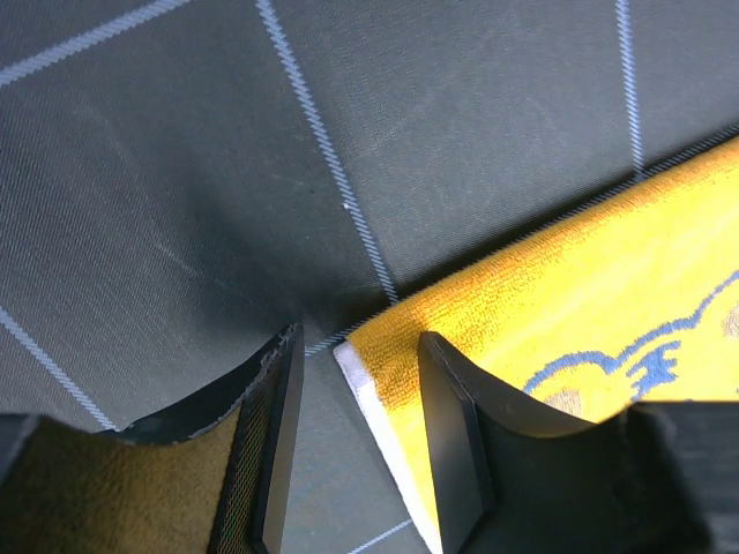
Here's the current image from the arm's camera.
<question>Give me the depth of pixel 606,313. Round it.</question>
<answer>I'd say 18 centimeters.</answer>
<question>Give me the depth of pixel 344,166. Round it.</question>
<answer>I'd say 14 centimeters.</answer>
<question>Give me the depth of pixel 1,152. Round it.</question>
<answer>I'd say 11 centimeters.</answer>
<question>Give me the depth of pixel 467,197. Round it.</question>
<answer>I'd say 15 centimeters.</answer>
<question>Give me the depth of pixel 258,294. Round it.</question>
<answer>I'd say 15 centimeters.</answer>
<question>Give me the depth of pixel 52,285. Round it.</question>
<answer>I'd say 13 centimeters.</answer>
